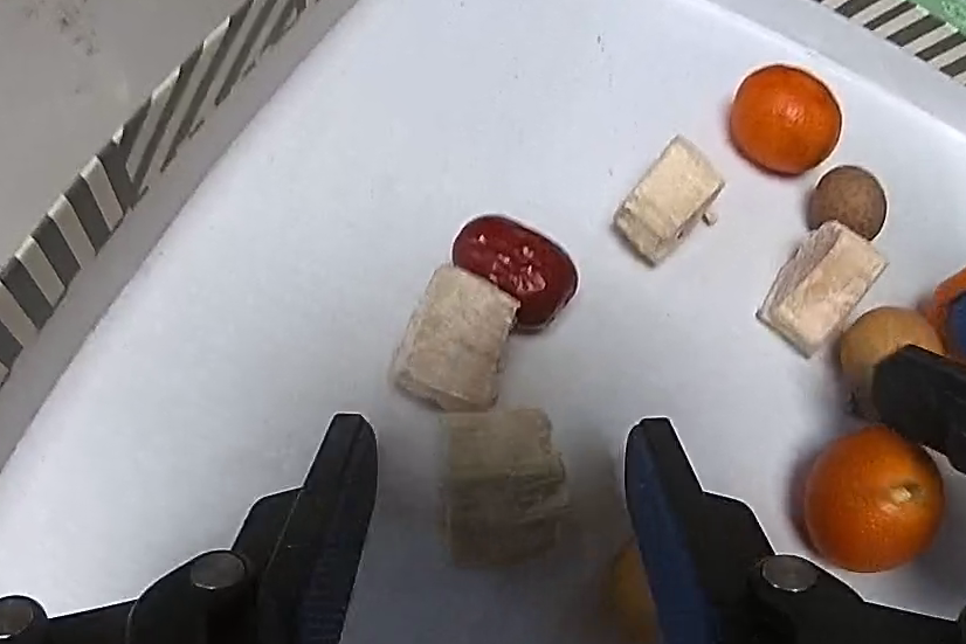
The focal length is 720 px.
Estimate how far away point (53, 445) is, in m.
0.123
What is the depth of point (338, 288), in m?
0.156
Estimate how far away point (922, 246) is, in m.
0.196
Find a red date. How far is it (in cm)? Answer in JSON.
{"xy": [516, 270], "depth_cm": 14.8}
